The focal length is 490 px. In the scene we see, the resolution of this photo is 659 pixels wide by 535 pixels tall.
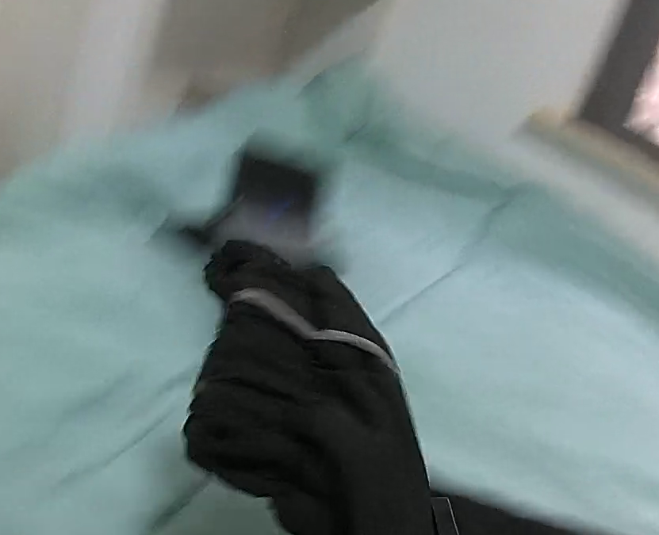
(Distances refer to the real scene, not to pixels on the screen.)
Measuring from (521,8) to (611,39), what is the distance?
190 millimetres

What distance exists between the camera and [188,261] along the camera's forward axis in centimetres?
40.8

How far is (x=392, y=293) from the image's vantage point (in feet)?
1.47

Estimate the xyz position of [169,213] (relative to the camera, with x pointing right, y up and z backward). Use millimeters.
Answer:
(-156, 57, -462)

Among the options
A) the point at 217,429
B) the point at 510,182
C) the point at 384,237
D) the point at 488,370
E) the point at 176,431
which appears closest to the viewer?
the point at 217,429

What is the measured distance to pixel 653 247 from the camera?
2.467 feet

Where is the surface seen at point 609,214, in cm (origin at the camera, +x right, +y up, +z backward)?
(49.6, 11.8, -78.1)

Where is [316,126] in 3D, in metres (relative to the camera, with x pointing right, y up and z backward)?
(-0.027, 0.242, -0.814)

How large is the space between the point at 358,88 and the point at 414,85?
0.13 meters

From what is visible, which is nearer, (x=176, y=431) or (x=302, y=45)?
(x=176, y=431)

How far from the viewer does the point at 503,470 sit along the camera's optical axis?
297 millimetres

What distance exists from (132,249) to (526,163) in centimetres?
71.2

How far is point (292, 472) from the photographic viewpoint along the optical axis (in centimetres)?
8.7

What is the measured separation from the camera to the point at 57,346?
0.28m

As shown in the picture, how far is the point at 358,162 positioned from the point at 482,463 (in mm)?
544

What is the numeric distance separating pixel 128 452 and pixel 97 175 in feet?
1.02

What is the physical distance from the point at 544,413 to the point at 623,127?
0.73 meters

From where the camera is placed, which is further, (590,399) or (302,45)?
(302,45)

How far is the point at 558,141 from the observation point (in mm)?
804

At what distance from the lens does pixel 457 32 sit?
33.80 inches

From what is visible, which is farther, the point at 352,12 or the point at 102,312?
the point at 352,12

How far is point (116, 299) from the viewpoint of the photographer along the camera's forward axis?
0.34 meters

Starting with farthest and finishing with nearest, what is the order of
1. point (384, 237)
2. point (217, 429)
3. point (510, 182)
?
point (510, 182)
point (384, 237)
point (217, 429)
